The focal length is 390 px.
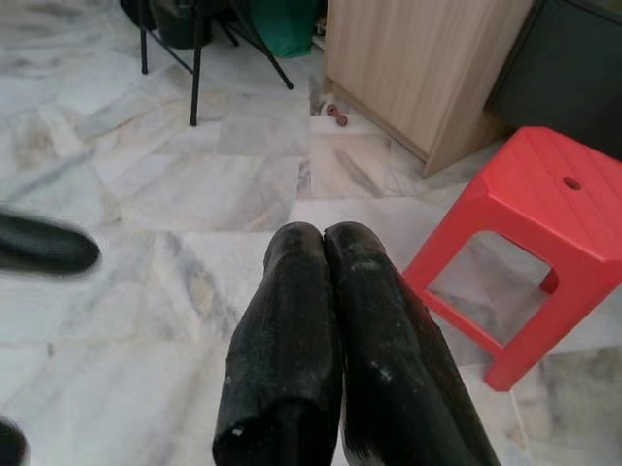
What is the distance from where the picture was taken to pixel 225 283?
1.035 meters

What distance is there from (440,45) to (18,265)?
1.126 metres

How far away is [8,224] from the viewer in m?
0.141

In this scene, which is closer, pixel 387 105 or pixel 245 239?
pixel 245 239

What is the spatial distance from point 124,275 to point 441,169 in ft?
3.447

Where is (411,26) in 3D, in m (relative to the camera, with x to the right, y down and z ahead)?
(0.285, -0.565, 1.092)

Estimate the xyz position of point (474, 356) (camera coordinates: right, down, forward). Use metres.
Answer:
(0.403, 0.315, 0.952)

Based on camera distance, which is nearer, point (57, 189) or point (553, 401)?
point (553, 401)

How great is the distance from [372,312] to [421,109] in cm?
124.9

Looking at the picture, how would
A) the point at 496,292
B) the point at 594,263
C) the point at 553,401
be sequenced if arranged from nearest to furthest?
1. the point at 594,263
2. the point at 553,401
3. the point at 496,292

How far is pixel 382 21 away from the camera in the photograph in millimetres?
1173

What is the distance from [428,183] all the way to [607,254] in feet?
2.460

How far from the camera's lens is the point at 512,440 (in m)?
0.845

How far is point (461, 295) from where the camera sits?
3.430 feet

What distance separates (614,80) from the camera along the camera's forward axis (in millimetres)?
895

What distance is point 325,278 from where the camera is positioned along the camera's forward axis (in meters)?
0.070

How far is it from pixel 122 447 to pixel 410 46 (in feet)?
4.018

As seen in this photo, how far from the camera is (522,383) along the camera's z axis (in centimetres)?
92.1

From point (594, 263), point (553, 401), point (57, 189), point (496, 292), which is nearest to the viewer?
point (594, 263)

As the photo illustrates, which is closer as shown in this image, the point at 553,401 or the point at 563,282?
the point at 563,282

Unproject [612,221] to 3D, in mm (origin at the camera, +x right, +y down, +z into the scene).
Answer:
(497, -10, 638)

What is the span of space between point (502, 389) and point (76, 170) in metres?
1.388

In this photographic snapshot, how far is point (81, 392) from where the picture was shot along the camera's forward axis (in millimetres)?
850
